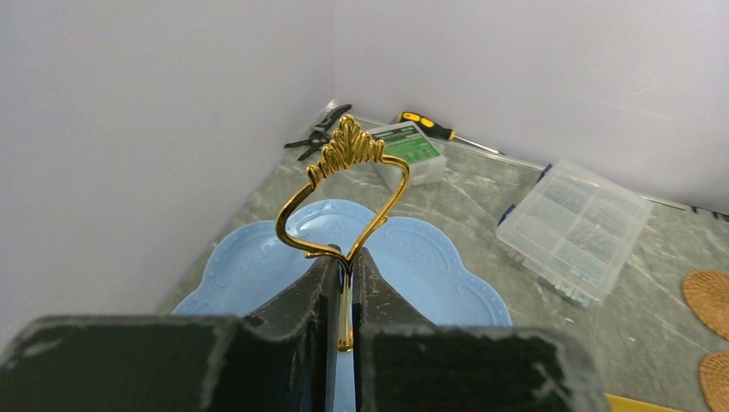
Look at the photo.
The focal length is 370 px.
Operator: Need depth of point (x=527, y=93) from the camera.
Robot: roughly 0.577 meters
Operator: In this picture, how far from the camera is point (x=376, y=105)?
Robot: roughly 0.690 meters
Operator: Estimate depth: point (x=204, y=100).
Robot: roughly 0.386 meters
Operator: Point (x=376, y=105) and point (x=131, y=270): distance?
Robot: roughly 0.487 meters
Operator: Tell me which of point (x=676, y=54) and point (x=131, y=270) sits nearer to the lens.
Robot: point (x=131, y=270)
